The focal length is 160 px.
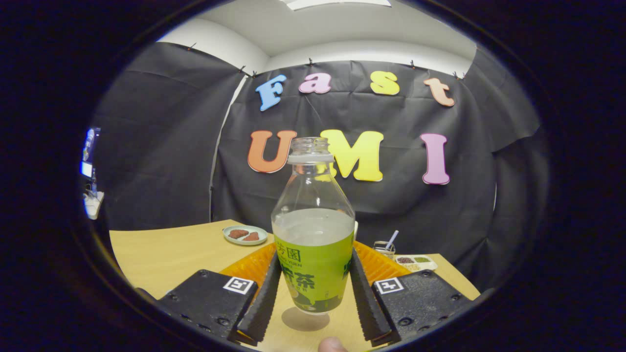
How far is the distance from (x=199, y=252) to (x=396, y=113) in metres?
1.135

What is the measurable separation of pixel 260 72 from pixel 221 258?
1686 mm

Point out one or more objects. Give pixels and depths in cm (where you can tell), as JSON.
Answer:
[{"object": "white cup", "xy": [356, 229]}, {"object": "clear uncapped bottle", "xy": [313, 234]}, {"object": "small plate", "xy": [245, 235], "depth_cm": 62.5}, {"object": "white divided dish", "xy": [415, 263], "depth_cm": 42.0}, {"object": "small glass", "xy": [384, 249]}, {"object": "wooden table", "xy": [167, 254]}]

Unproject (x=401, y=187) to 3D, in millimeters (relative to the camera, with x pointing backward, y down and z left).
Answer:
(-643, 43, -383)

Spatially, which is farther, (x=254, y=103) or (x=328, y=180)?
(x=254, y=103)

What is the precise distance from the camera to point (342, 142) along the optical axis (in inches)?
30.03

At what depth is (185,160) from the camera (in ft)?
2.410

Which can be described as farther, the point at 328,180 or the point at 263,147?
the point at 263,147

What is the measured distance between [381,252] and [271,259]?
472 millimetres

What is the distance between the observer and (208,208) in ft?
2.937

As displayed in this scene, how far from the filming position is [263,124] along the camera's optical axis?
0.913 m

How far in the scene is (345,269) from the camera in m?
0.106

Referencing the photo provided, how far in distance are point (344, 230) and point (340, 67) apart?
47.71 inches

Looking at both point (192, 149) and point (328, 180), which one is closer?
point (328, 180)

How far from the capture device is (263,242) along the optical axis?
0.607 m

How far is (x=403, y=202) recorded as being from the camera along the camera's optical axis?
2.076ft

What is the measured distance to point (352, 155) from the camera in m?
0.740

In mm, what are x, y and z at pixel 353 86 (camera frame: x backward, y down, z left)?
(-786, -649, -220)
